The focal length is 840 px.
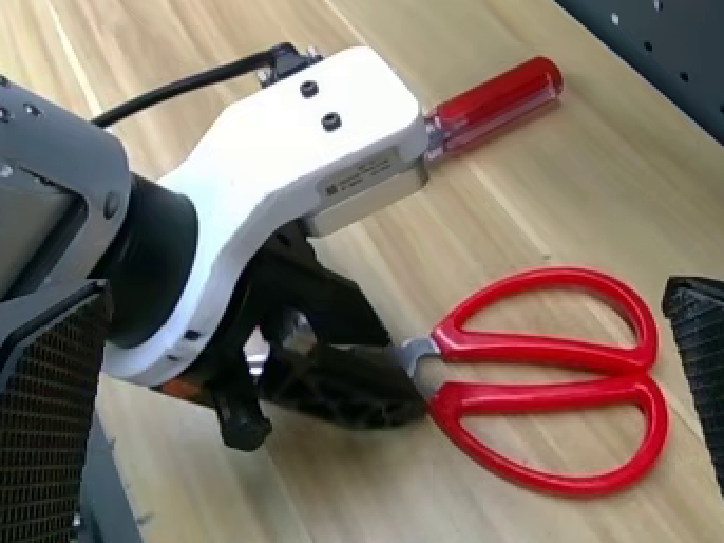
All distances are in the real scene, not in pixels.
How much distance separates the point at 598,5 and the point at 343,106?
240mm

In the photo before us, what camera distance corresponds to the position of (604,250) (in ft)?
1.17

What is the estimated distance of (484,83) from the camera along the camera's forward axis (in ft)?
1.27

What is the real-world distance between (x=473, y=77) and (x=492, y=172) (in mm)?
61

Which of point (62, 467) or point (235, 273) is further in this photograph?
point (235, 273)

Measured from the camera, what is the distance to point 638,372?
31.8 centimetres

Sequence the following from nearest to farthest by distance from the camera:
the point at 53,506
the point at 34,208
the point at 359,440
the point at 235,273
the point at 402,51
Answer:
the point at 53,506 → the point at 34,208 → the point at 235,273 → the point at 359,440 → the point at 402,51

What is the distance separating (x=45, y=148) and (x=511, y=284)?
0.20m

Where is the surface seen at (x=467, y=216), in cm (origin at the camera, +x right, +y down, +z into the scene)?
(4.6, -2.5, 37.1)

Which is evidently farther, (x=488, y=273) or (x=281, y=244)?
(x=488, y=273)

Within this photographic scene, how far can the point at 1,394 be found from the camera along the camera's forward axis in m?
0.07

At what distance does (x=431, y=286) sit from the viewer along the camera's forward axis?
354mm

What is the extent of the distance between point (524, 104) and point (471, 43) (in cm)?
6.2

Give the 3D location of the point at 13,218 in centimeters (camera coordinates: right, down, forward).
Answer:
(-8.4, -1.3, 19.3)

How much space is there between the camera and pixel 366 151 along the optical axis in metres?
0.22

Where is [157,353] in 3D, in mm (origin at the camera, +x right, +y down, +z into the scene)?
(-59, 23, 236)

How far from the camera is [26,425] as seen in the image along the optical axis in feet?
0.25

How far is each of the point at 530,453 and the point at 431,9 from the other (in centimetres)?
24.8

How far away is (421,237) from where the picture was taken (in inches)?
14.48

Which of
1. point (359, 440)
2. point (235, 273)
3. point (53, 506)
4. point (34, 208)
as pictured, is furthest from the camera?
point (359, 440)

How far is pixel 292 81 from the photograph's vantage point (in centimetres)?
23.5

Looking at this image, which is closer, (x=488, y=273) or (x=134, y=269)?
(x=134, y=269)

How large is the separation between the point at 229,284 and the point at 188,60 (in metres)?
0.25
